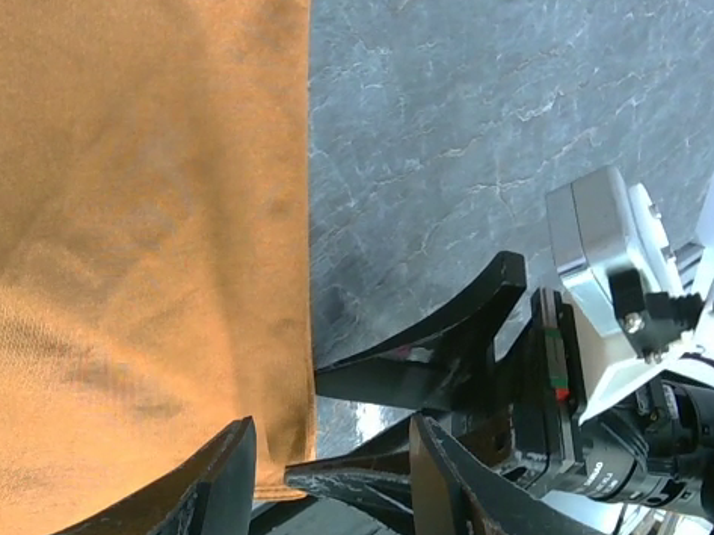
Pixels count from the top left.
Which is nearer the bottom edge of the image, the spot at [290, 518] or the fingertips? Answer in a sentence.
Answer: The spot at [290, 518] is closer to the bottom edge than the fingertips.
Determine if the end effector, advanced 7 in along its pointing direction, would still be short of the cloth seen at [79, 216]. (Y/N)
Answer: N
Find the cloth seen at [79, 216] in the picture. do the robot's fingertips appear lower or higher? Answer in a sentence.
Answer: In the picture, the robot's fingertips appear lower than the cloth seen at [79, 216].
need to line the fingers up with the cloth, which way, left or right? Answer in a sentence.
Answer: To reach the cloth, the hand has to go left.
